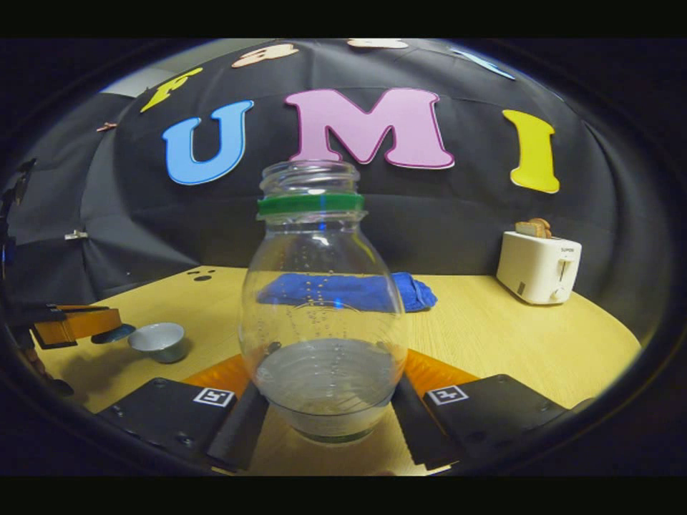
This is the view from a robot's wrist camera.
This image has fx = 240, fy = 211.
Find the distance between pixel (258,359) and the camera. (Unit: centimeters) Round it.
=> 7cm from the camera.
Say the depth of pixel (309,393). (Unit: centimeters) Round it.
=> About 7cm.
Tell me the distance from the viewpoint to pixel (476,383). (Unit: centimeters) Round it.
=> The depth is 7cm.
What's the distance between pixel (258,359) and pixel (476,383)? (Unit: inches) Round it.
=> Around 4in.
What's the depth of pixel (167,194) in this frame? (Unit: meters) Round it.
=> Depth: 0.50m.
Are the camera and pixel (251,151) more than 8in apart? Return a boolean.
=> True
